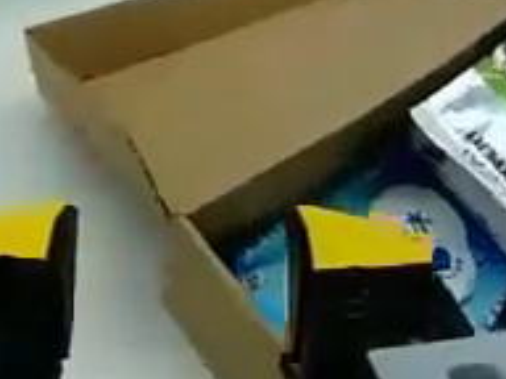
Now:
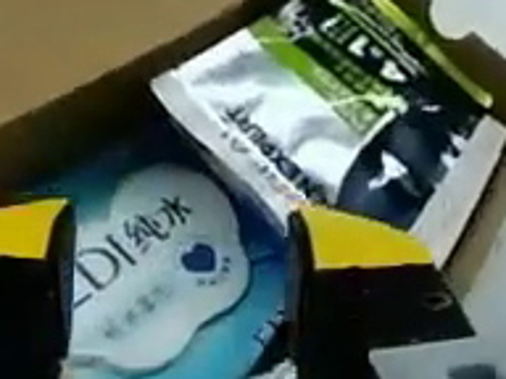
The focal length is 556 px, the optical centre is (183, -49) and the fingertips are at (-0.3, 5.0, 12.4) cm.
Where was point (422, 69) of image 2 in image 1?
out of view
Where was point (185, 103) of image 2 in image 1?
[437, 128]
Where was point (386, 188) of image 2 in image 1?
out of view
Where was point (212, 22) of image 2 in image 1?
[450, 62]
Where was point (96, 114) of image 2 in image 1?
[359, 142]
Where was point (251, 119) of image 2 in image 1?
[484, 140]
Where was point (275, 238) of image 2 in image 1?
[493, 244]
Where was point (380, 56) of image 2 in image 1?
out of view
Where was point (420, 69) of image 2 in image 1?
out of view
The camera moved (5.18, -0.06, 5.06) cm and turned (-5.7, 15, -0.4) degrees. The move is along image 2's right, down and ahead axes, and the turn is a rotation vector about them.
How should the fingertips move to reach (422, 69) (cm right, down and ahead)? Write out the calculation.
Match in image 1: out of view, so can't triangulate
Depth ≈ 26.9 cm
Right of the camera ≈ 12.6 cm
Down from the camera ≈ 6.2 cm
From the fingertips = (right, down, depth) - fingertips = (12.6, 6.2, 26.9) - (-0.3, 5.0, 12.4) = (12.9, 1.2, 14.5) cm
Is that point where the fingertips would close? no
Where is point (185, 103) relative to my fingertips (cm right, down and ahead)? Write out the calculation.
Match in image 1: (437, 128)
Lens distortion: too large to triangulate
Depth ≈ 21.1 cm
Right of the camera = (x - centre x) × depth / focal length = (185 - 183) × 21.1 / 556 = 0.1 cm
Down from the camera = (y - centre y) × depth / focal length = (103 - (-49)) × 21.1 / 556 = 5.8 cm
From the fingertips = (right, down, depth) - fingertips = (0.1, 5.8, 21.1) - (-0.3, 5.0, 12.4) = (0.4, 0.8, 8.7) cm
Is that point where the fingertips would close? no
